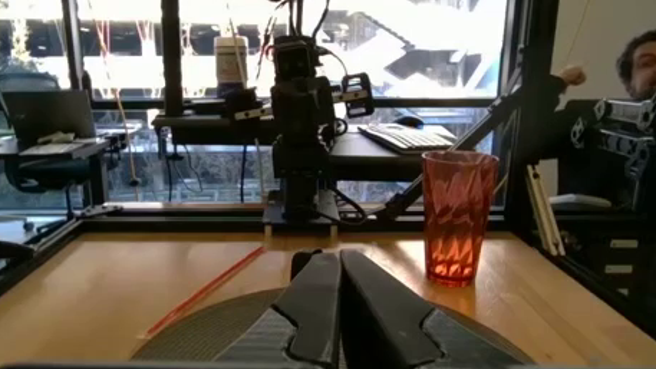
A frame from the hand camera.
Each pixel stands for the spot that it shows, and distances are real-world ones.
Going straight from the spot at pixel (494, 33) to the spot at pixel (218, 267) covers 3.11 m.
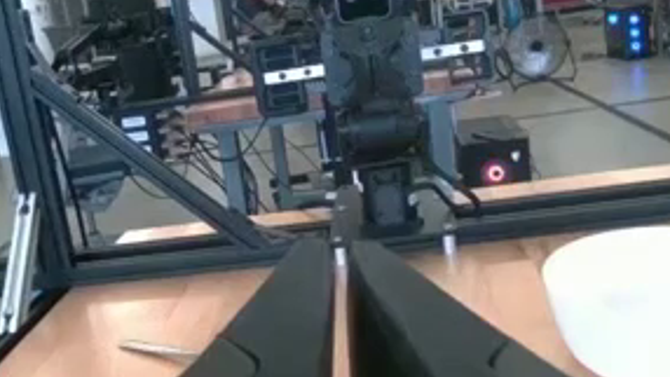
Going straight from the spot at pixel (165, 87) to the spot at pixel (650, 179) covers 1.47 m.
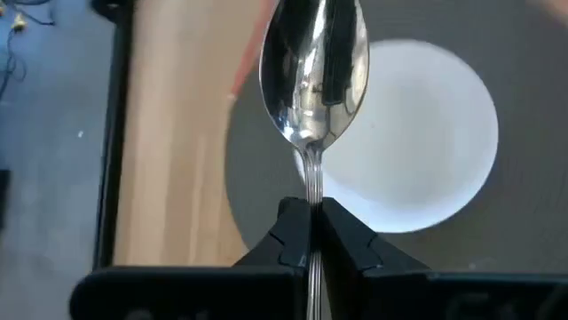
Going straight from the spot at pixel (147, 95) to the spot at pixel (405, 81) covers 0.37 m.
